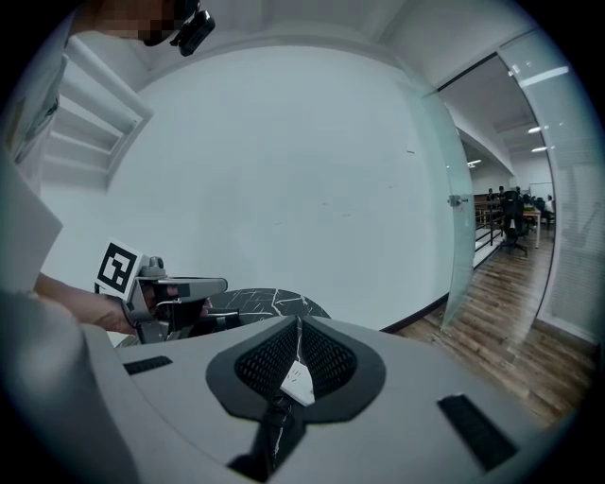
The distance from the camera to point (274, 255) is 72.1 cm.
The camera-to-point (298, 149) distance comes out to 67.0 cm.
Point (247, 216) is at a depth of 67.4 cm.
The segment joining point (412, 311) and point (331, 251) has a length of 96.2 cm.
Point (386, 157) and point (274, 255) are 91.5 cm apart.
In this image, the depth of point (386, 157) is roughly 74.6 cm.
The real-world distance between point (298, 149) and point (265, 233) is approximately 47.4 cm.
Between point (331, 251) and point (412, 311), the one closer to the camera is point (331, 251).
